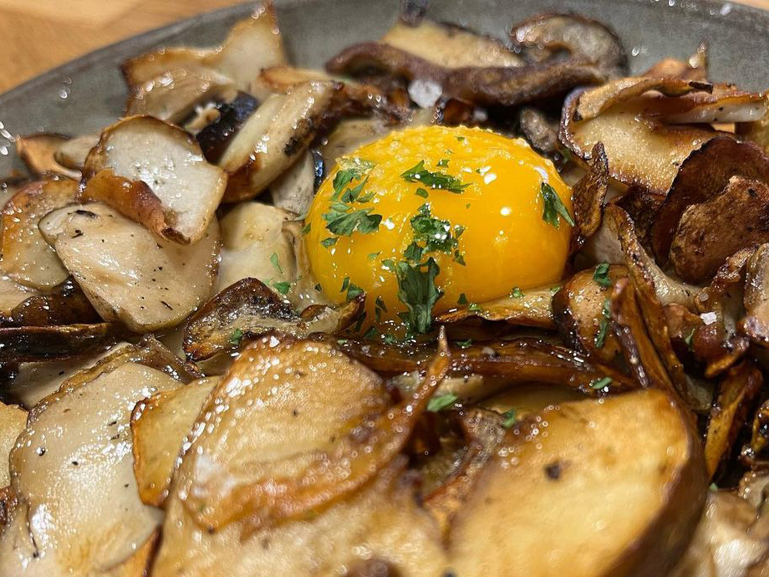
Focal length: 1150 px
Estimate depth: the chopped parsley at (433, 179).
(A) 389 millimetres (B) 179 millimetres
(B) 179 millimetres
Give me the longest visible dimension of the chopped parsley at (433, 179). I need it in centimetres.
1.0 centimetres
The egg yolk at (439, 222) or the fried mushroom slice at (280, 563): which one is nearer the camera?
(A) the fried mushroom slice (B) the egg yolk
(A) the fried mushroom slice
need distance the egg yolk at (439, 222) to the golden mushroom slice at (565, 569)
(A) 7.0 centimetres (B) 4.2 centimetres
(A) 7.0 centimetres
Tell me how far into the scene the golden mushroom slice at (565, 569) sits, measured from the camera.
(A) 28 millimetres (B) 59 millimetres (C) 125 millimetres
(C) 125 millimetres
